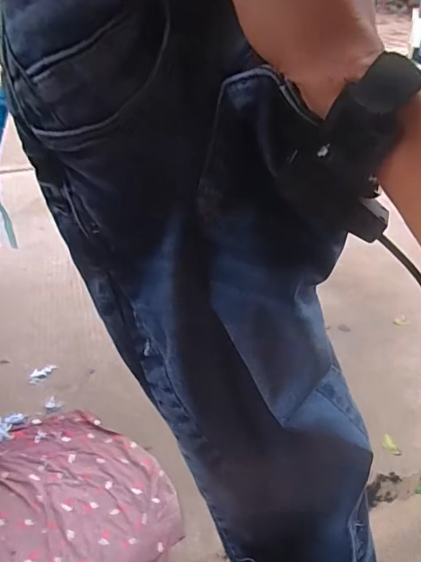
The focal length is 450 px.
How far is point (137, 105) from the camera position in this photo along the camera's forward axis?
318 millimetres

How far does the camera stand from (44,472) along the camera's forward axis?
122.8 cm

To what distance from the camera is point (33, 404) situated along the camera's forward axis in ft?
4.816

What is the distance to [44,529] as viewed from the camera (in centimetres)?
105.7

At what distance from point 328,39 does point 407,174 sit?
71 mm

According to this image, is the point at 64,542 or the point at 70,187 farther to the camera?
the point at 64,542

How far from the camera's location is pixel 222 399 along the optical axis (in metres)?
0.410

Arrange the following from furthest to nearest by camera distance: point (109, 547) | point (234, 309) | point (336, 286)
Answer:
point (336, 286) > point (109, 547) > point (234, 309)

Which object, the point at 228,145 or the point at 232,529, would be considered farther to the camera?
the point at 232,529

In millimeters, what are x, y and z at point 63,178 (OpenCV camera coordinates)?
(-94, -63, 349)

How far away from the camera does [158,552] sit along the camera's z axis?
0.998 metres

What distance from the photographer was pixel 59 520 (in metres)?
1.102

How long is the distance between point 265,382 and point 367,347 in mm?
1276

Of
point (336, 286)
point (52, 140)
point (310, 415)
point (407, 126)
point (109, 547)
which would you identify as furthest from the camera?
point (336, 286)

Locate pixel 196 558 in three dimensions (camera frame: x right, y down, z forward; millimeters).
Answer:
(-39, 640, 960)

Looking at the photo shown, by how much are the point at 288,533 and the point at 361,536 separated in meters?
0.102

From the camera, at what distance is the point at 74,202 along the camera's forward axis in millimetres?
358

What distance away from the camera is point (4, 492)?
4.033 feet

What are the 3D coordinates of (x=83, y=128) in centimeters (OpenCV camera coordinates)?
(-7.2, -8.6, 32.0)

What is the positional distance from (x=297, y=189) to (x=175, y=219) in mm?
96

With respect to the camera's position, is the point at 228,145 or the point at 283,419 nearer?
the point at 228,145

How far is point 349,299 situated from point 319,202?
135.8 cm

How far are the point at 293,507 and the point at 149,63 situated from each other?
44.9cm
